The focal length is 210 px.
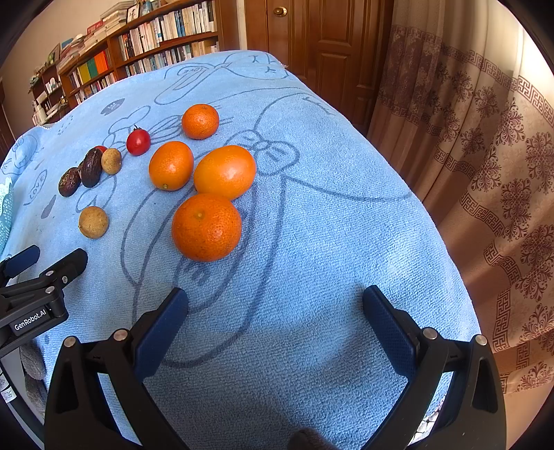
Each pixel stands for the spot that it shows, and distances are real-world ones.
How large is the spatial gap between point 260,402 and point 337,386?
1.45 inches

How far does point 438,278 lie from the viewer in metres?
0.109

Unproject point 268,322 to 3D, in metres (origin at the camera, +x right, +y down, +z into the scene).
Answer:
(-0.003, 0.046, 0.098)

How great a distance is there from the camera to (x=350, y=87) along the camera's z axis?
1022 mm

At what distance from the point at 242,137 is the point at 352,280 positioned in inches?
6.28

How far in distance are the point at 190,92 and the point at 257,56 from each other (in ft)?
0.710

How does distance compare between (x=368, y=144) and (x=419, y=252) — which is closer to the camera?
(x=419, y=252)

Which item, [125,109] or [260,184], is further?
[125,109]

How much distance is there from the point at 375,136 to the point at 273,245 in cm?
113.3

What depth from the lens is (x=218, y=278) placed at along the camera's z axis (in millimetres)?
113

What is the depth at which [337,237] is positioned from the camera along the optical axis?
0.125m

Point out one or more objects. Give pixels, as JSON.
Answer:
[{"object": "patterned curtain", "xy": [485, 156]}]

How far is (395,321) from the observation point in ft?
0.233

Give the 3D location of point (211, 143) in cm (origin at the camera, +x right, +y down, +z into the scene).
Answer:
(-6.1, -8.2, 18.8)

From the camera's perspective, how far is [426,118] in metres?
0.671

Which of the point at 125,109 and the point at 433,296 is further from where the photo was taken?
the point at 125,109

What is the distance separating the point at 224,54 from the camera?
0.378 metres

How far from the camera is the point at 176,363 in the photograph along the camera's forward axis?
0.272ft
